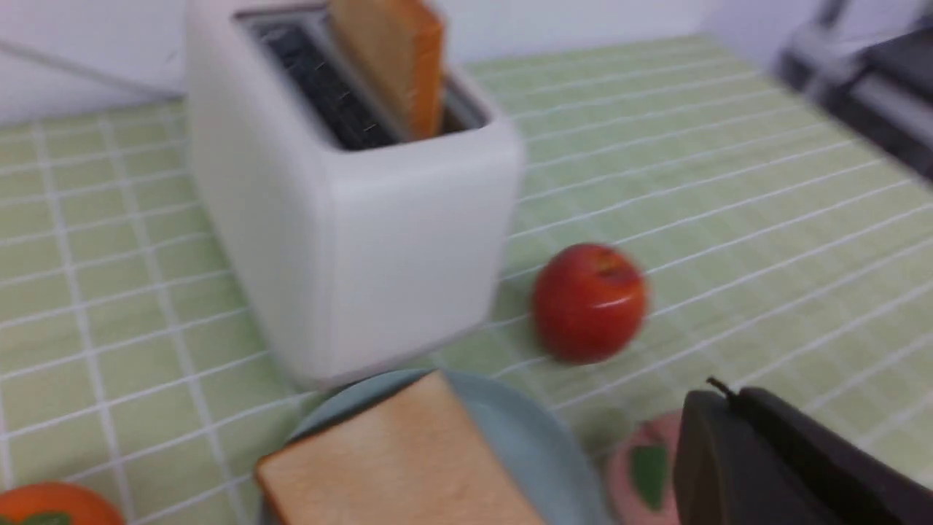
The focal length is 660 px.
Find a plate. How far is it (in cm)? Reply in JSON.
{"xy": [536, 447], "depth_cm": 41.1}
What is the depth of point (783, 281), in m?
0.631
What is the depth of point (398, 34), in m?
0.335
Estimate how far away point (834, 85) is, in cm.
111.6
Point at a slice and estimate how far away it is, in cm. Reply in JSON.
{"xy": [399, 465], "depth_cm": 34.4}
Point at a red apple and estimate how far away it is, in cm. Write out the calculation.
Position in the image: (591, 289)
Endpoints: (547, 348), (626, 259)
Apparent size = √((626 − 547)² + (348 − 259)²) = 119 px
Physical size ≈ 8.4 cm
Distance = focal length × physical size ÷ apparent size = 660 × 8.4 ÷ 119 = 46.6 cm
